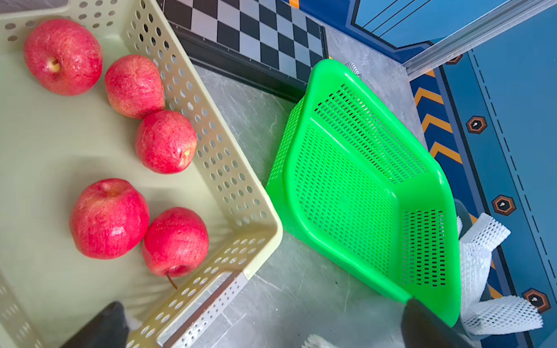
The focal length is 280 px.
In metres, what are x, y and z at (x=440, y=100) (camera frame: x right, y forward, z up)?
(0.465, 0.832, 0.201)

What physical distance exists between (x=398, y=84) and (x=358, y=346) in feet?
1.998

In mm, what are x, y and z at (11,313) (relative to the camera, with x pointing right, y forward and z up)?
(-181, 190, -88)

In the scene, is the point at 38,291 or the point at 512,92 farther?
the point at 512,92

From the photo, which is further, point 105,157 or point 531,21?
point 531,21

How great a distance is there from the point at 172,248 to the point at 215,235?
0.088m

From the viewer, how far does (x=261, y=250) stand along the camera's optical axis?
27.7cm

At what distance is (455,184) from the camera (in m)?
0.795

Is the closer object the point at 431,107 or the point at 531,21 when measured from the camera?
the point at 531,21

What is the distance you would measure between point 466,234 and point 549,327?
0.254 meters

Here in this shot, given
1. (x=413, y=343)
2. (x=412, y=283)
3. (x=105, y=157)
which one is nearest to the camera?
(x=413, y=343)

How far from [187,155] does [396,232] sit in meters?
0.449

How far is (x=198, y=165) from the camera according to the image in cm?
33.6

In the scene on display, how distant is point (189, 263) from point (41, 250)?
0.122 metres

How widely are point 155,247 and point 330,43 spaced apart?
1.763 ft

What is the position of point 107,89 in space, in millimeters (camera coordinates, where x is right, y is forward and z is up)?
(-168, 266, 78)

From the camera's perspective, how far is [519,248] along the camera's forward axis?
690mm

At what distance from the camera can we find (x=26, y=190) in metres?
0.238

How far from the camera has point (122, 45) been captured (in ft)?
1.046

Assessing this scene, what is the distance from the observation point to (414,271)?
1.703 feet

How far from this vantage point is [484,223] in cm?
60.9

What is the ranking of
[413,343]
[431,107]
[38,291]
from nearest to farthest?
1. [413,343]
2. [38,291]
3. [431,107]

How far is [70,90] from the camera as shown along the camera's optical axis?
0.828 feet
